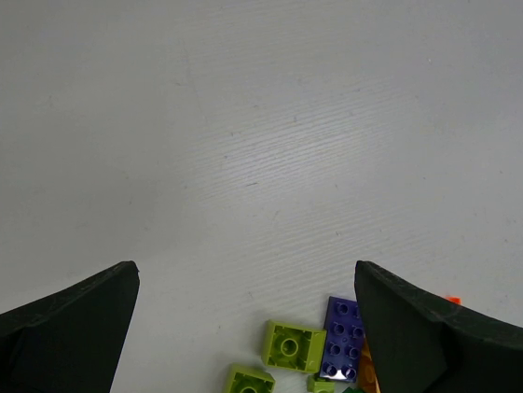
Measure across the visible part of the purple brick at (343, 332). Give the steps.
Physical size ~ 6.3 cm
Edges: (339, 380), (347, 299)
Apparent size = sqrt((347 - 339)**2 + (380 - 299)**2) = 81 px
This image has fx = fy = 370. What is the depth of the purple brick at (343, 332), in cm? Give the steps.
Depth = focal length * physical size / apparent size = 370 * 6.3 / 81 = 28.8 cm
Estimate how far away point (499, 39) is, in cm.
34.8
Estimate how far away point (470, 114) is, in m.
0.336
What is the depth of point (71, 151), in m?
0.271
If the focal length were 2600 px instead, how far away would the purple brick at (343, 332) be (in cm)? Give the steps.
Depth = focal length * physical size / apparent size = 2600 * 6.3 / 81 = 202.2 cm
